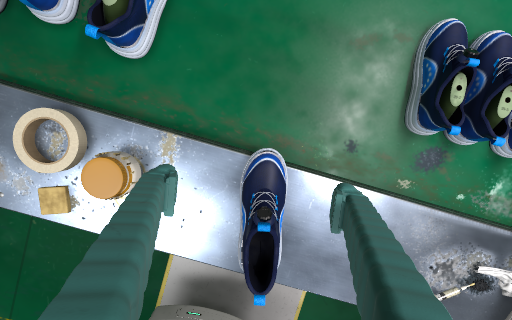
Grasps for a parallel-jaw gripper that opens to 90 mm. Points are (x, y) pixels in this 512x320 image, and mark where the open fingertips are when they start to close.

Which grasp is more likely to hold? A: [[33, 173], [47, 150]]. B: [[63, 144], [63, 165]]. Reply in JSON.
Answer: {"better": "A", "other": "too_narrow"}

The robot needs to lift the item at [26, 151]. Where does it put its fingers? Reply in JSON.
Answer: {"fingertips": [[54, 154], [57, 177]]}

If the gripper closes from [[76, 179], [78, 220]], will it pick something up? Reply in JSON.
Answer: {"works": false, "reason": "misses"}

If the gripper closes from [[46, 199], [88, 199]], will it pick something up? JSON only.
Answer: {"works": false, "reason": "finger_hits_object"}

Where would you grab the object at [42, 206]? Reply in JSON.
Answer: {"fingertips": [[35, 200], [76, 198]]}

